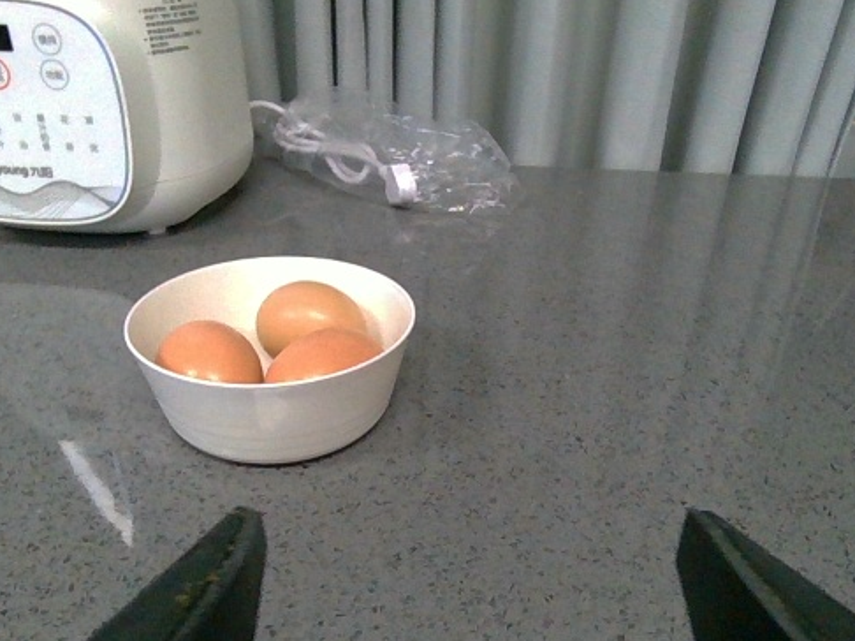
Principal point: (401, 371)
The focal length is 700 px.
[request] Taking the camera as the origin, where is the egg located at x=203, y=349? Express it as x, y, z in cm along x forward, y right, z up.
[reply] (27.8, -7.9, 0.9)
